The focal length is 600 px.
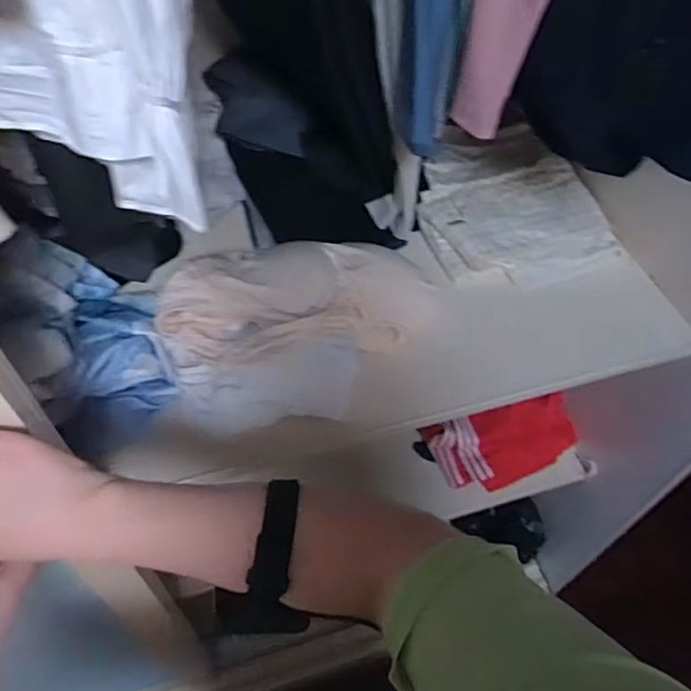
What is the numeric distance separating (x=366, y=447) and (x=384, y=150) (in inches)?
27.35

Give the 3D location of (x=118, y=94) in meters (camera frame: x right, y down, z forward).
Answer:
(-0.130, -0.143, 0.346)

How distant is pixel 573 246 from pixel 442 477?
513mm

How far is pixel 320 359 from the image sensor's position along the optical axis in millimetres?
685

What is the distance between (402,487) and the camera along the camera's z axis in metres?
1.215

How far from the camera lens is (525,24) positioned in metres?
0.487

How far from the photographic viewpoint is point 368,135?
0.680 metres

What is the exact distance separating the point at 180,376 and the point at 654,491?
1140 millimetres

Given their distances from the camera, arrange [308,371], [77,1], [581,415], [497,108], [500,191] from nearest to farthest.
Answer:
[77,1] < [497,108] < [308,371] < [500,191] < [581,415]

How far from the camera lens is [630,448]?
1382mm

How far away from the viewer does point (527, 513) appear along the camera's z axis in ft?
4.818

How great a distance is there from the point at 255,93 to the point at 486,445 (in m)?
0.744

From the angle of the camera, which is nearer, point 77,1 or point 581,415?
point 77,1

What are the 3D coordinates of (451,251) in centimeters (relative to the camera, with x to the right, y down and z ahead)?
(15.3, -13.5, 87.0)

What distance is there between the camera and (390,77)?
0.582 m

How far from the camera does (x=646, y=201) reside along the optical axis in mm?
970

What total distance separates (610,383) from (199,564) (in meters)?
1.126

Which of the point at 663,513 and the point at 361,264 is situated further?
the point at 663,513

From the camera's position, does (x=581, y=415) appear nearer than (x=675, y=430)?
No

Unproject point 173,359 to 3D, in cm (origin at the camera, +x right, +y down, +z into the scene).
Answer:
(-21.0, 1.7, 73.6)

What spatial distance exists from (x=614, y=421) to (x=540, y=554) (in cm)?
39.9

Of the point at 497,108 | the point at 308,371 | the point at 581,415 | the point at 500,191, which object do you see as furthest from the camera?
the point at 581,415

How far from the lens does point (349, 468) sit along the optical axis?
1245mm
